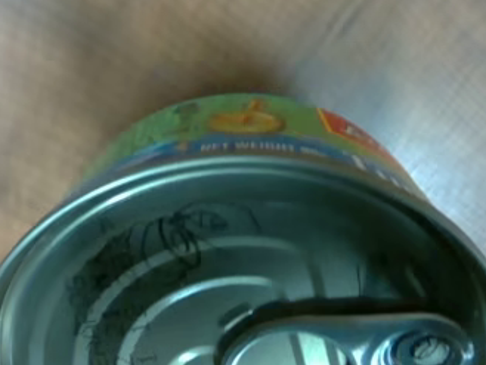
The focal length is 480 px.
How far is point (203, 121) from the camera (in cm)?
6.6
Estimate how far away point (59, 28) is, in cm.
8.3
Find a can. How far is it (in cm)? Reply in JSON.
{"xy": [250, 271], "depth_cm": 5.8}
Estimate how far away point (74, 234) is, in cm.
5.5
